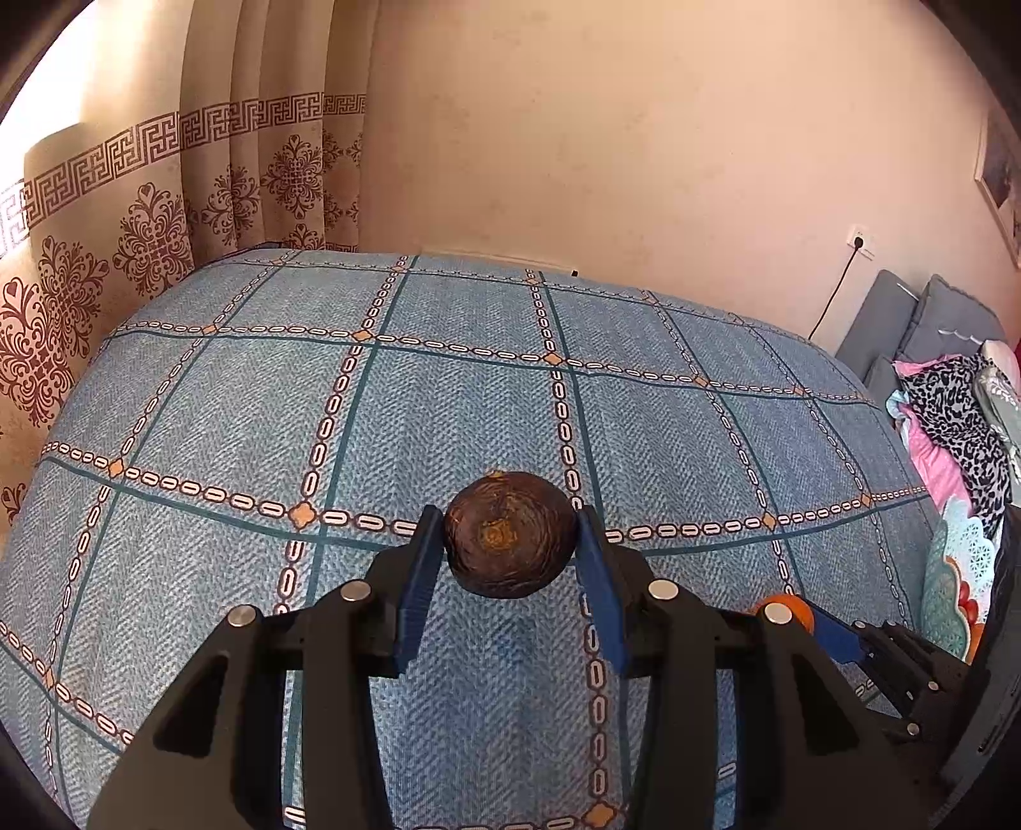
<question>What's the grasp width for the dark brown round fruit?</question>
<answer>39mm.</answer>
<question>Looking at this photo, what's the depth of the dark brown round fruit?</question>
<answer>109mm.</answer>
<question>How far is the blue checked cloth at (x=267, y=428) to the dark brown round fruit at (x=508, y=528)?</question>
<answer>146mm.</answer>
